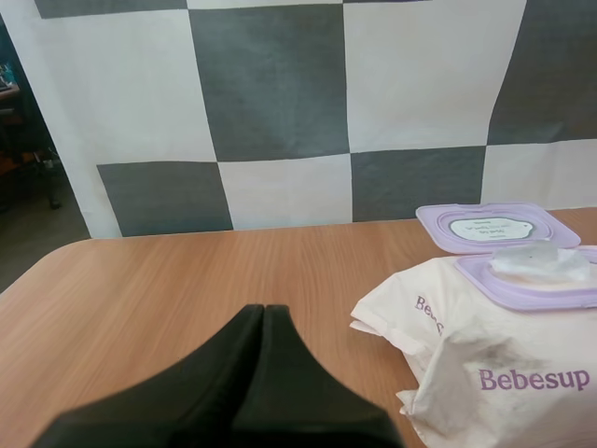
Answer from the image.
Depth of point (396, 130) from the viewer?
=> 40.1 cm
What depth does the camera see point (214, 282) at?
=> 35.2 cm
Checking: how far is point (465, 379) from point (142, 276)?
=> 31.4 cm
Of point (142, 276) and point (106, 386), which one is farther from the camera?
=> Point (142, 276)
